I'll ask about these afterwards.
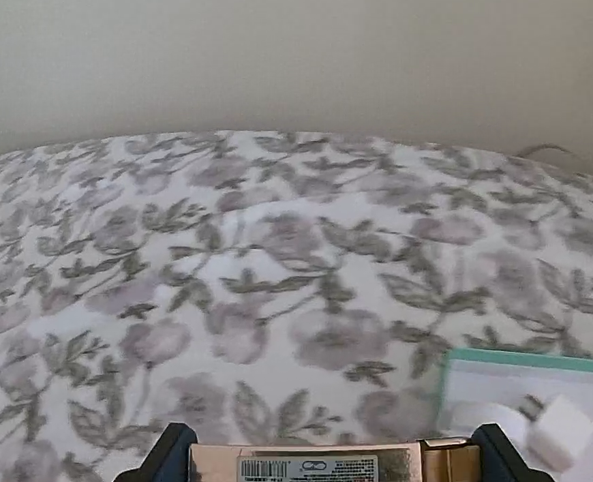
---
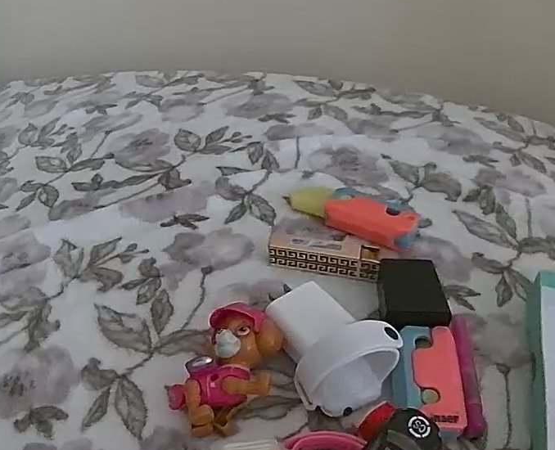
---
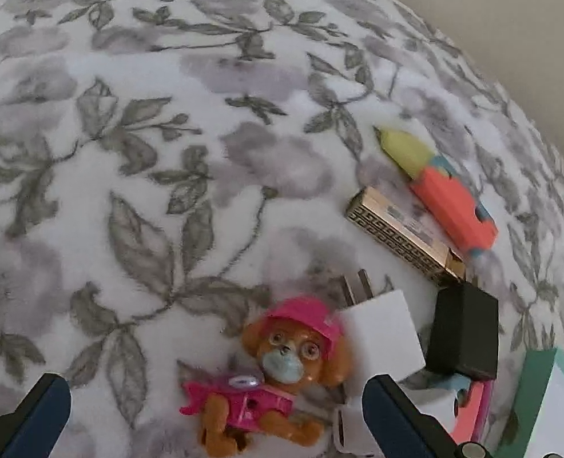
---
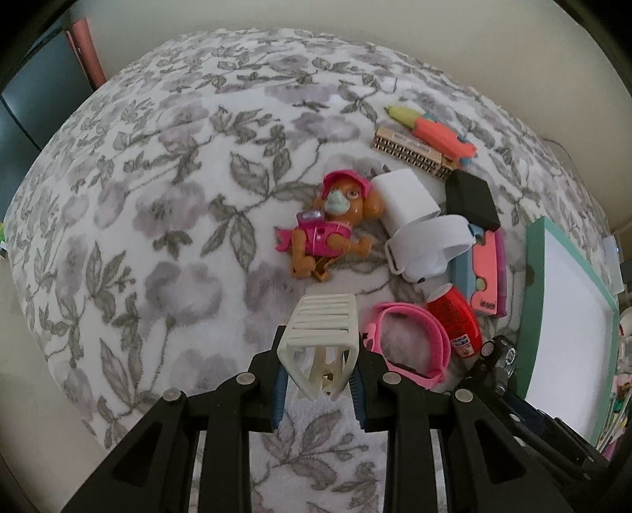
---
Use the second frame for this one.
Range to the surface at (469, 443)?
255 millimetres.
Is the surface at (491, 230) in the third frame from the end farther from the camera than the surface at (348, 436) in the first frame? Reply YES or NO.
YES.
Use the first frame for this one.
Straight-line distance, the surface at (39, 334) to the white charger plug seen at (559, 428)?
457 millimetres.
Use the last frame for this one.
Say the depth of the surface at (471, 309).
138 millimetres.
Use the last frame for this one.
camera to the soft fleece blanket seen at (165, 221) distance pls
167 millimetres.
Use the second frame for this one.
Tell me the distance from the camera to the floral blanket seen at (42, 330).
319 millimetres.
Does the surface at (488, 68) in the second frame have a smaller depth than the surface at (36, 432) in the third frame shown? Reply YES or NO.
NO.
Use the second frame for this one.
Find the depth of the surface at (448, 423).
244 millimetres.
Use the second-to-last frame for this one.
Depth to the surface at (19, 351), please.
120 millimetres.
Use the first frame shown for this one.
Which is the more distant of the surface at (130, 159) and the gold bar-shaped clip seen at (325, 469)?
The surface at (130, 159).
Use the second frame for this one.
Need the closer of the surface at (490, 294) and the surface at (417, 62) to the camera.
The surface at (490, 294).
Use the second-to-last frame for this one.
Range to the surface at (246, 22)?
245 millimetres.
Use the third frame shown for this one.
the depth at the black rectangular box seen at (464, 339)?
167 millimetres.
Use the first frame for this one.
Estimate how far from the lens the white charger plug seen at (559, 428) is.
217 millimetres.
